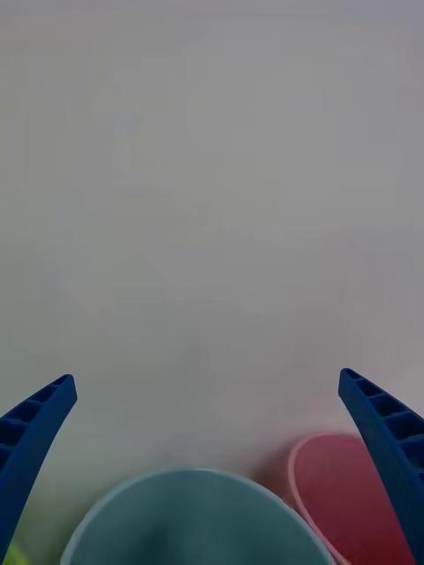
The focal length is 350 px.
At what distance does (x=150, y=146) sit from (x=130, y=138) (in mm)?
13

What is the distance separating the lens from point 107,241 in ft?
0.736

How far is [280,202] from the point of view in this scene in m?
0.265

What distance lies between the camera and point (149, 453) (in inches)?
11.14

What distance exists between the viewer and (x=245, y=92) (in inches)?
9.23

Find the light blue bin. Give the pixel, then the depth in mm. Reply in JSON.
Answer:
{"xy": [199, 521], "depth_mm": 267}

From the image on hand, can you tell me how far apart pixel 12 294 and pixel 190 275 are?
0.115 m

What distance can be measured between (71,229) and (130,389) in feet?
0.406

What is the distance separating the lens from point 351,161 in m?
0.277

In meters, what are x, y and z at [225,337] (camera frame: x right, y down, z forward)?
(0.012, 0.043, 0.279)

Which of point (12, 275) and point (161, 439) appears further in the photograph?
point (161, 439)

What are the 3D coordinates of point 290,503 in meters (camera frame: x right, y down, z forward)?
(0.063, 0.175, 0.274)

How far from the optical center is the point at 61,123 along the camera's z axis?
20.0 cm

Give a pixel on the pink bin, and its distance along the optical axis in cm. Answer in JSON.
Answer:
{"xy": [341, 495], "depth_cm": 34.8}

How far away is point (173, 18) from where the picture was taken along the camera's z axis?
8.19 inches

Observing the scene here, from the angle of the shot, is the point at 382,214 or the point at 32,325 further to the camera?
the point at 382,214

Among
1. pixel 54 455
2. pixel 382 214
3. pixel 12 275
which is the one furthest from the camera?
pixel 382 214

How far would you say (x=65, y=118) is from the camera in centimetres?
20.0

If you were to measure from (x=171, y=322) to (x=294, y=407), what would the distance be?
16.1 cm
